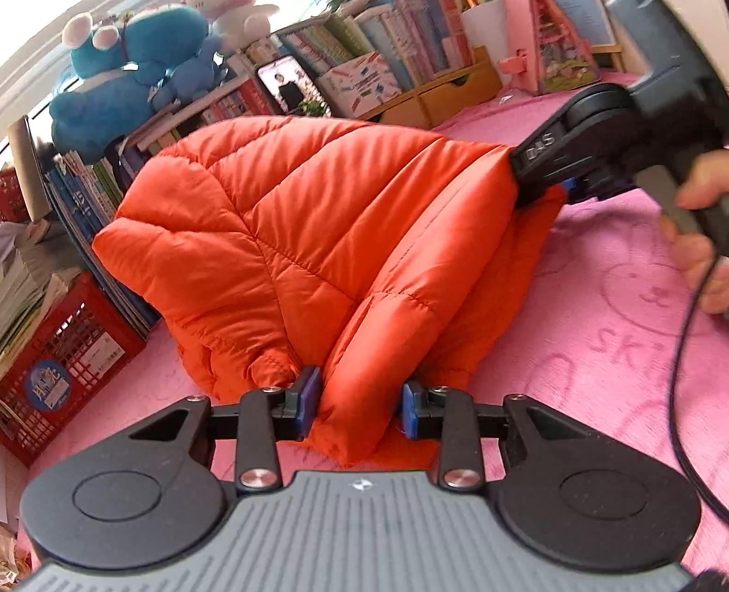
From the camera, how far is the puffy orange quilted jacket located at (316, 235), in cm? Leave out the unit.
17.3
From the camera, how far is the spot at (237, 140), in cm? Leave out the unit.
20.1
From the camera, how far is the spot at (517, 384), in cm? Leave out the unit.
14.7
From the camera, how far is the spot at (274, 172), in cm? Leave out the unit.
18.9
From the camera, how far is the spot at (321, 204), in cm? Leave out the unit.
17.8
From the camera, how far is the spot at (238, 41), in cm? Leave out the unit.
42.4
